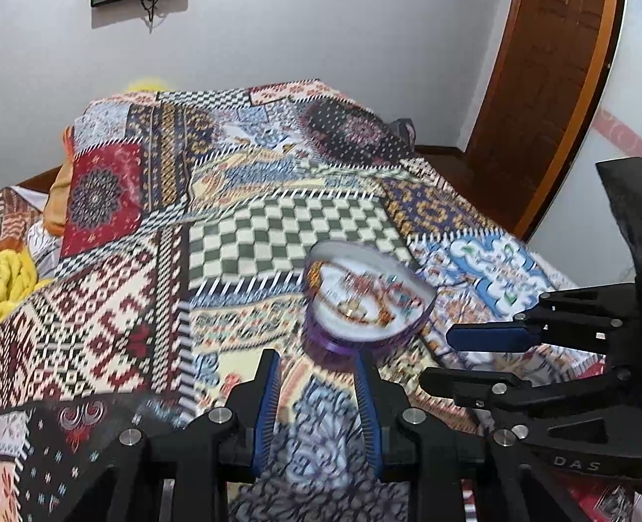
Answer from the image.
### What's farther from the viewpoint: the patterned bedspread at [269, 240] or the spot at pixel [212, 108]?
The spot at pixel [212, 108].

### I'm trying to figure out how much farther back the spot at pixel [379, 91] is than the purple heart-shaped box at [365, 305]. Any idea? In centimetres, please. A rough figure will do.
132 centimeters.

### Depth to the spot at pixel [231, 102], please. In centimetres, please. A rough figure will do.
67 centimeters.

### How far is the patterned bedspread at [269, 240] away from the purple heart-shaped box at [365, 305]? In centimetres, please. A rough figure will do.
11 centimeters.

### How far off is the spot at pixel [311, 180] from whoever took this picture? In centimetres, please. A rough figure will do.
34 centimeters.

### From the camera, how far is the spot at pixel [516, 163]? In centimetres, please. A rough figure will do.
156 centimeters.

### how far away is the spot at pixel [418, 102] from the camera in this shot
In centimetres, please. A rough figure will do.
167 centimeters.

